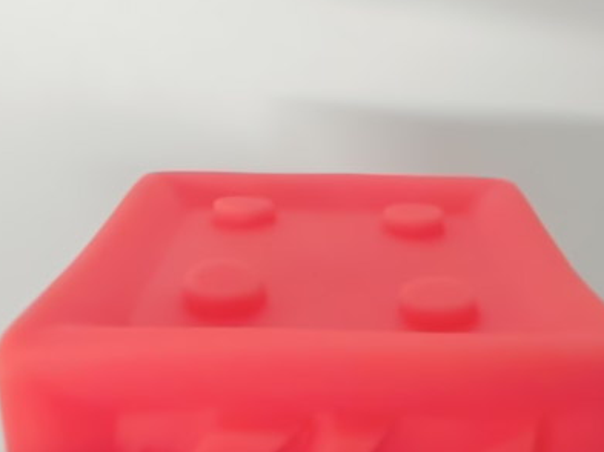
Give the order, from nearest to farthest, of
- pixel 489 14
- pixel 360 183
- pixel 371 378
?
pixel 371 378 < pixel 360 183 < pixel 489 14

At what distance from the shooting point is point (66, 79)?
0.556ft

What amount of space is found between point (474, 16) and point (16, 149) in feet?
0.340

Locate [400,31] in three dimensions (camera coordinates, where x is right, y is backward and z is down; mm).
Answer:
(21, -163, -41)

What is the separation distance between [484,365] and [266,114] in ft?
0.365

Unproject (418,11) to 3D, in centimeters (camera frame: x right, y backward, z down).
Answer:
(2.5, -16.2, -4.5)

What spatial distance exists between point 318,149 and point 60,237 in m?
0.062

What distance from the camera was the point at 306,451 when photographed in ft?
0.230

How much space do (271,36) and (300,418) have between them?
0.368 ft

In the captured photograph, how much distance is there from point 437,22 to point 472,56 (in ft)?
0.034

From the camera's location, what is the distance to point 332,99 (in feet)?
0.552

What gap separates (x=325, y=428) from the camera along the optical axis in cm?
6.9

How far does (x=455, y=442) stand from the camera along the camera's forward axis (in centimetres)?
7.0

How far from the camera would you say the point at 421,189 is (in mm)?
103

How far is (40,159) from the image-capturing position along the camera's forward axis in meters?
0.175

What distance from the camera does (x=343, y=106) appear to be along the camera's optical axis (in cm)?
16.9

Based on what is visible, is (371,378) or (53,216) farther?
(53,216)

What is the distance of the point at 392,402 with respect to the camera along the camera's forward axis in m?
0.068

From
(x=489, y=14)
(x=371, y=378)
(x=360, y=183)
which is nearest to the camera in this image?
(x=371, y=378)

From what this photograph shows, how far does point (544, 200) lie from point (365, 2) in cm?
5.9

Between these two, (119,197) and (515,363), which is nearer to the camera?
(515,363)

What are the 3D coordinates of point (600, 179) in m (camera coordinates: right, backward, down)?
(0.066, -0.171, -0.010)

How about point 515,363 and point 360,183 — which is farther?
point 360,183
